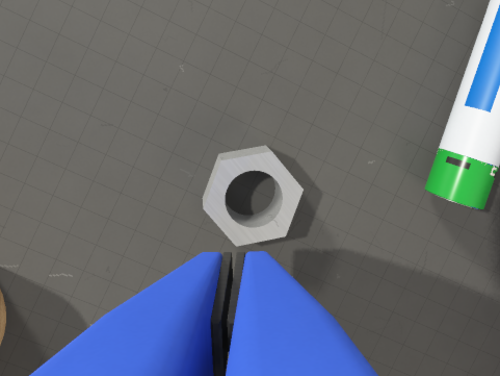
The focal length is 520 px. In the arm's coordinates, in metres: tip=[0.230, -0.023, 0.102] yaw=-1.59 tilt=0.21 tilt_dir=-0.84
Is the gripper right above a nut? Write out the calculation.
Nut: pixel (261, 221)
Spot straight below the gripper: (224, 224)
Offset right in the picture ≈ 0.011 m
Offset up in the picture ≈ 0.003 m
Picture right, in the arm's axes = (cos(yaw), sin(yaw)) = (cos(-1.59), sin(-1.59)) = (-0.019, -1.000)
Picture up, in the arm's axes = (-sin(yaw), cos(yaw)) = (1.000, -0.019)
Move = offset right × picture right + offset up × picture up = 0.011 × (-0.019, -1.000) + 0.003 × (1.000, -0.019) = (0.003, -0.011) m
New position = tip + move = (0.230, -0.023) + (0.003, -0.011) = (0.233, -0.034) m
Distance to move = √(0.003² + (-0.011)²) = 0.011 m
Lined up (within 0.02 m)? 0.011 < 0.02, so yes
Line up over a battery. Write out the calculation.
Battery: pixel (490, 97)
Spot straight below the gripper: (224, 224)
Offset right in the picture ≈ 0.078 m
Offset up in the picture ≈ 0.039 m
Picture right, in the arm's axes = (cos(yaw), sin(yaw)) = (cos(-1.59), sin(-1.59)) = (-0.019, -1.000)
Picture up, in the arm's axes = (-sin(yaw), cos(yaw)) = (1.000, -0.019)
Move = offset right × picture right + offset up × picture up = 0.078 × (-0.019, -1.000) + 0.039 × (1.000, -0.019) = (0.038, -0.079) m
New position = tip + move = (0.230, -0.023) + (0.038, -0.079) = (0.268, -0.102) m
Distance to move = √(0.038² + (-0.079)²) = 0.088 m
Lined up before the move (within 0.02 m)? 0.088 ≥ 0.02, so no
